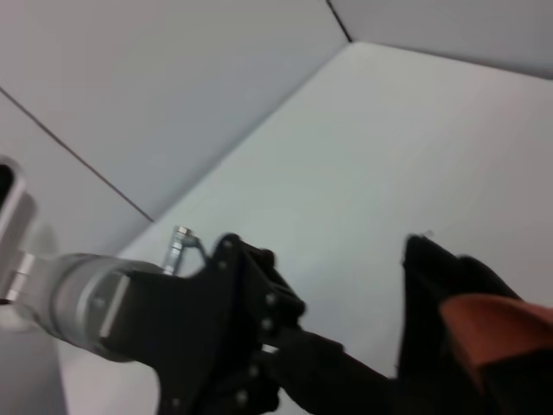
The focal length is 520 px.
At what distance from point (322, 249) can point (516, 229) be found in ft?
0.605

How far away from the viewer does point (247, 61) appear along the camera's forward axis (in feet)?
2.442

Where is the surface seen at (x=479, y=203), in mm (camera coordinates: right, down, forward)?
(172, -4, 458)

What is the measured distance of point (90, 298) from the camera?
0.281 m

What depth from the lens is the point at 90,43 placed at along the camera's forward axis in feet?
2.117

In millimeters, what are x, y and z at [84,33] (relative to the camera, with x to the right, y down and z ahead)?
(-239, -212, 637)

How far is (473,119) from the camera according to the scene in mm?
529

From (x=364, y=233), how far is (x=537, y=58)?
24.0cm

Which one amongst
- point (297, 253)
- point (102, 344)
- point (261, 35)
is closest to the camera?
point (102, 344)

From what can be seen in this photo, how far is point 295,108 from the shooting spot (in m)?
0.747

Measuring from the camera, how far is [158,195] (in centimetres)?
77.5

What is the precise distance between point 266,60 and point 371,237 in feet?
1.196

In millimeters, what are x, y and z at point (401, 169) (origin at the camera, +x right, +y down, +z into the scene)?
(123, -41, 541)

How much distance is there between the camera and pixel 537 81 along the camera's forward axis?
0.513m

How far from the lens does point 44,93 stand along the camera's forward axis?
647 millimetres

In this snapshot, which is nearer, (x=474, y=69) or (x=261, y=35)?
(x=474, y=69)

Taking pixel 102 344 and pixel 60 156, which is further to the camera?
pixel 60 156

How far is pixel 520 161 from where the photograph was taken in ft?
1.516

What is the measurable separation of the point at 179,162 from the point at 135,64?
15.3cm

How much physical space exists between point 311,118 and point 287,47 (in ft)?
0.418

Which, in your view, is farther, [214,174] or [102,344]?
[214,174]

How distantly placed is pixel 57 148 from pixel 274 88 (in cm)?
31.2

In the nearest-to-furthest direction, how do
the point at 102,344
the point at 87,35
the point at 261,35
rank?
the point at 102,344
the point at 87,35
the point at 261,35
